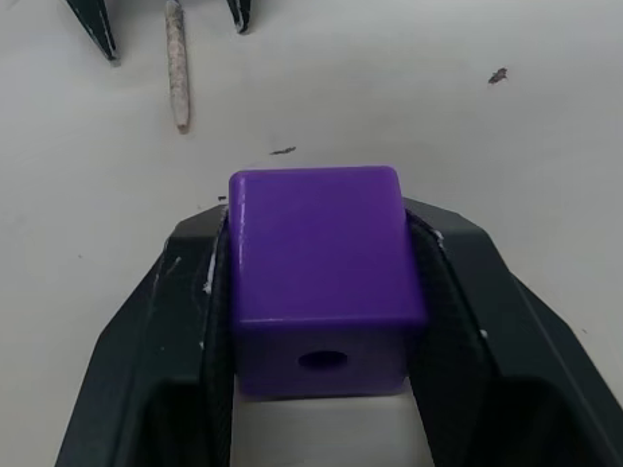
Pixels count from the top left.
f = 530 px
A grasp on the purple block requires a jaw opening of about 27 millimeters.
At its longest, the purple block measures roughly 38 millimeters.
